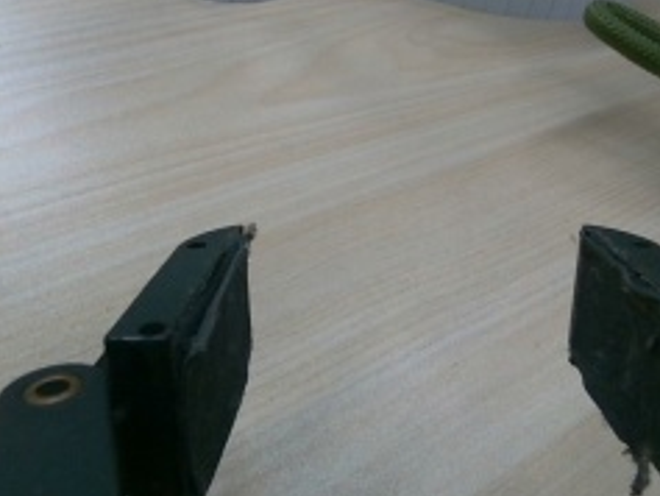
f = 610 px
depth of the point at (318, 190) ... 174 mm.
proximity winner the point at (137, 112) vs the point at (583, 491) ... The point at (583, 491).
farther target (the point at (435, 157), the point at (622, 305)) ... The point at (435, 157).
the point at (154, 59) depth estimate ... 210 mm.
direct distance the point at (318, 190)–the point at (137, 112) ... 64 mm.
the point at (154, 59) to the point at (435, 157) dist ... 103 mm.
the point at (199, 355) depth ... 74 mm.
